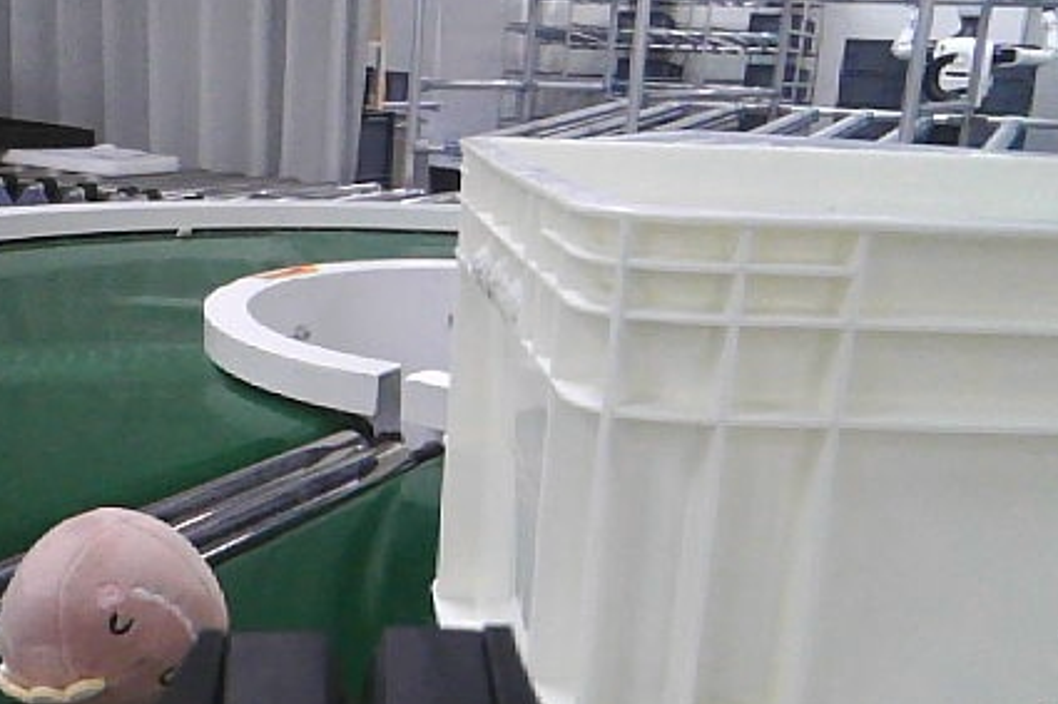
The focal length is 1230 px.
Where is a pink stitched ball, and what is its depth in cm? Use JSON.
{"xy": [113, 595], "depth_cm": 45.0}
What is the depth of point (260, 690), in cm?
10.3
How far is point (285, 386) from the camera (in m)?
0.925
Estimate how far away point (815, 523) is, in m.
0.294
